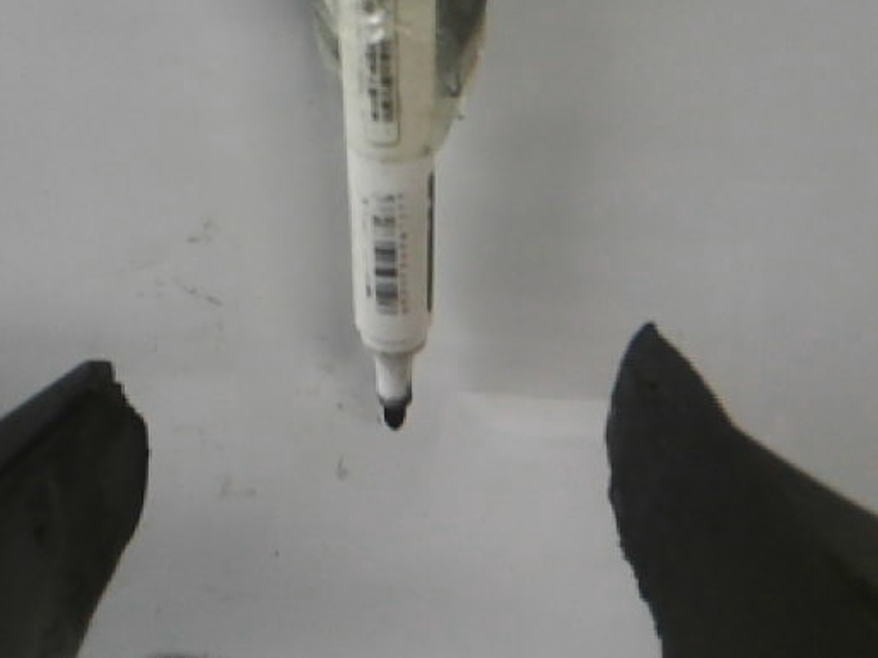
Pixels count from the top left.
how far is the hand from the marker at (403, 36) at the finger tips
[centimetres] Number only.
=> 6.3
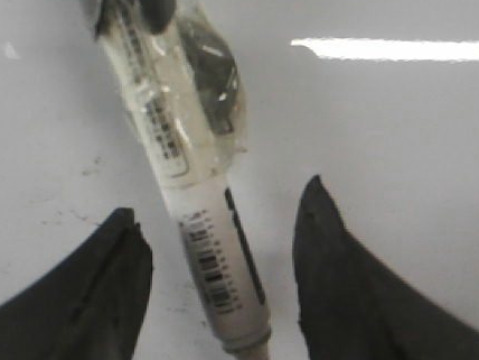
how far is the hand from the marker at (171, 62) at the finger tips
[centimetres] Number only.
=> 4.7
